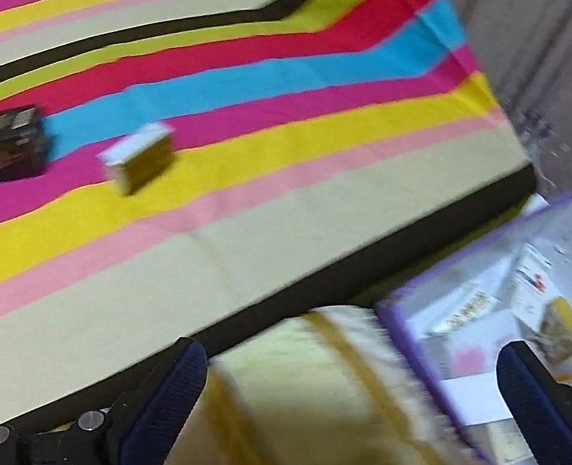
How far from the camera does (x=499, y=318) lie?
0.292 m

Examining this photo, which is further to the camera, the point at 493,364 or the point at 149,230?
the point at 493,364

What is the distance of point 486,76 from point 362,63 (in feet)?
2.138

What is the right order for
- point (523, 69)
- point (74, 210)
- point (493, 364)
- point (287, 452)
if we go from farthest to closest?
point (523, 69) → point (493, 364) → point (74, 210) → point (287, 452)

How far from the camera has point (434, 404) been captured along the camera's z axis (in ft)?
0.579

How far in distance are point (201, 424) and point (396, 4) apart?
48.5 cm

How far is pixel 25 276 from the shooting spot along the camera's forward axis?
19.2 cm

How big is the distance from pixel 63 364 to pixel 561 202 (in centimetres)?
43.8

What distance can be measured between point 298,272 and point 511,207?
240mm

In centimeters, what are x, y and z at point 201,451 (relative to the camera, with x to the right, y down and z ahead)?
(-3.6, 8.3, 12.6)

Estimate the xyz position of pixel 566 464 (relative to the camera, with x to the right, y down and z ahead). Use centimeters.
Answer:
(5.5, 4.9, 5.1)

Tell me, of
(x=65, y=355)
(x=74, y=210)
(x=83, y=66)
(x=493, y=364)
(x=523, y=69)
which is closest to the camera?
(x=65, y=355)

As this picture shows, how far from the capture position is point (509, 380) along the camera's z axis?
8.7 centimetres

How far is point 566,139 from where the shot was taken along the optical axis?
0.784 meters

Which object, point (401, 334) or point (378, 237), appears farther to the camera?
point (378, 237)

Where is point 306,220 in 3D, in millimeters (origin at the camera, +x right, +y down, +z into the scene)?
(13, -8, 251)

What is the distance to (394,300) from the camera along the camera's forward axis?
0.214 metres

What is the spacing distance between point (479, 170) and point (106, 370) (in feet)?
1.116

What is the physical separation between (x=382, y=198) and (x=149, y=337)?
0.187 metres

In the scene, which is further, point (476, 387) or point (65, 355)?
point (476, 387)

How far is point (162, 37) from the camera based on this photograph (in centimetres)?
38.3

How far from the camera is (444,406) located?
0.180 m

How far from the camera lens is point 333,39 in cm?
44.1
